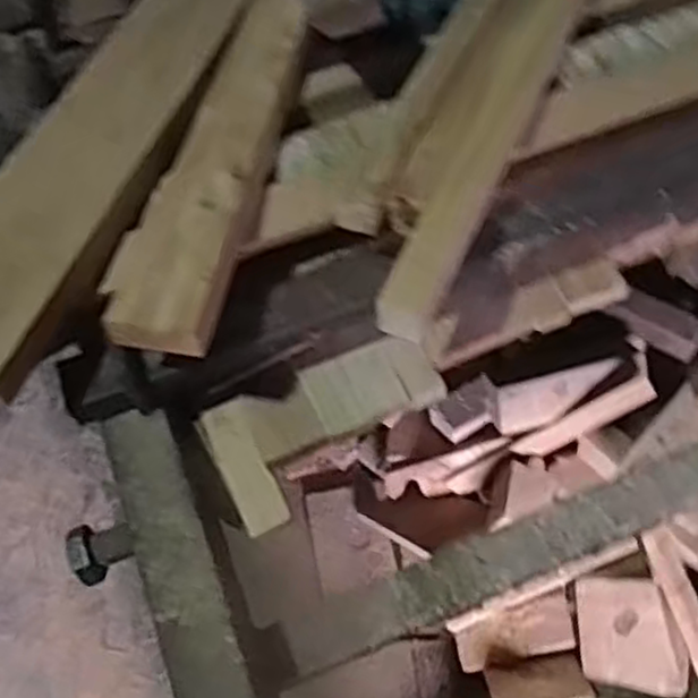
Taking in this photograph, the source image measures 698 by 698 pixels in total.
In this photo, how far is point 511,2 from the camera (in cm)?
77.8

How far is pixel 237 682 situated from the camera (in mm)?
573

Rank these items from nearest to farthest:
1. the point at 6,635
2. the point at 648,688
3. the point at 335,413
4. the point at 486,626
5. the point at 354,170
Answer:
the point at 354,170
the point at 335,413
the point at 648,688
the point at 486,626
the point at 6,635

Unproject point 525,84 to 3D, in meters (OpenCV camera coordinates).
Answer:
(0.152, -0.226, 0.732)

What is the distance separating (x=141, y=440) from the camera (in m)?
0.674

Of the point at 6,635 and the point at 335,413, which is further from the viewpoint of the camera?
the point at 6,635

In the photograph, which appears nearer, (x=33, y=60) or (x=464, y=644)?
(x=33, y=60)

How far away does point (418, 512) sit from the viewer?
4.543ft

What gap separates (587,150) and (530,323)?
0.158m

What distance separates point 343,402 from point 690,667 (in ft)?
2.464

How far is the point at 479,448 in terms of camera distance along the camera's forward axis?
4.305ft

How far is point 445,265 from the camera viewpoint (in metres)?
0.640

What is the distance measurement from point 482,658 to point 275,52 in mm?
924

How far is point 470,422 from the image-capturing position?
1326 mm

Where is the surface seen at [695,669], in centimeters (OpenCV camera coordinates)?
(48.9, 45.2, 113.5)

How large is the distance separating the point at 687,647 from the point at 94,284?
948mm

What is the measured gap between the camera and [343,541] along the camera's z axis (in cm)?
142.6

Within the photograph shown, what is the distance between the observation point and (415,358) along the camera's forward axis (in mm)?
747

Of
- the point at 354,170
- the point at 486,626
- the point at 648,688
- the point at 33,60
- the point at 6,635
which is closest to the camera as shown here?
the point at 354,170

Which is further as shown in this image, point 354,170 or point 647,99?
point 647,99

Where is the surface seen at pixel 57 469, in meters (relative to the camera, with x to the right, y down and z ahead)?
(-0.524, 0.219, 1.537)

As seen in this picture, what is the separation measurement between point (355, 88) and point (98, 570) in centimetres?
48.3

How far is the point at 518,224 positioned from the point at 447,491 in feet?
2.408
